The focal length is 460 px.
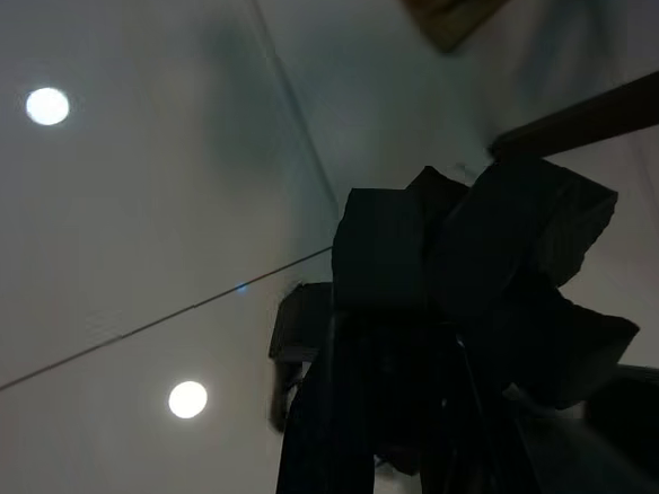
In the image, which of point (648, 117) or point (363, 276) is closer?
point (363, 276)

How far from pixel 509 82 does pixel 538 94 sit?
0.060 metres

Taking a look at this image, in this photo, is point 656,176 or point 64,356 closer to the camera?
point 64,356

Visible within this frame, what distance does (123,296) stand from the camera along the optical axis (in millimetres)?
608

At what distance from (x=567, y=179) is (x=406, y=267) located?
5.3cm

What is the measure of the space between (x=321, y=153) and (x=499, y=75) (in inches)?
14.81

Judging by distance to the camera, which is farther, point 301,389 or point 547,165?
point 547,165

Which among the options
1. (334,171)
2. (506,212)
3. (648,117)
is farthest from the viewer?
(334,171)

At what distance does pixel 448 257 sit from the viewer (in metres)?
0.107

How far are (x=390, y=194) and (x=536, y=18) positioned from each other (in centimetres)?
88.7

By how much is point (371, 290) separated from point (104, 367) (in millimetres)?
613

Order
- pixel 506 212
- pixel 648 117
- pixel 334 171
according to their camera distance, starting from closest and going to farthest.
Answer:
1. pixel 506 212
2. pixel 648 117
3. pixel 334 171

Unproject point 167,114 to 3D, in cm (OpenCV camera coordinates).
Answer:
(-21.7, -17.8, 62.6)

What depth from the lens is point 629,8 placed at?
0.861 meters

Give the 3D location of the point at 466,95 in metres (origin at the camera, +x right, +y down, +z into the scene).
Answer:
(0.235, -0.260, 0.784)

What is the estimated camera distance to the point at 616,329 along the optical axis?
0.111 meters

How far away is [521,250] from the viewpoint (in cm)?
10.5

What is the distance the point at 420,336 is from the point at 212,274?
22.55 inches

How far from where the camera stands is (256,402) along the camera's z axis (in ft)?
2.108

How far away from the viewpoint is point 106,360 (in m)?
0.605

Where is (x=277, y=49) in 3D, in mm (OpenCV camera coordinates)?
(-75, -286, 669)

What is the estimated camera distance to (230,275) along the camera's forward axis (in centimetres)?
63.8

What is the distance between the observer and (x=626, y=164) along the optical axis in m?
0.850
